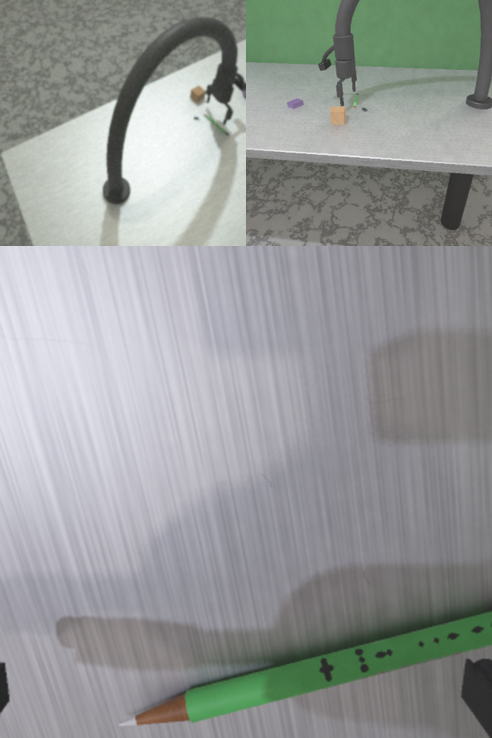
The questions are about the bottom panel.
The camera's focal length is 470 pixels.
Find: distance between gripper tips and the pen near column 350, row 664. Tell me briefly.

From the fingertips, the distance to the pen near column 350, row 664 comes to 40mm.

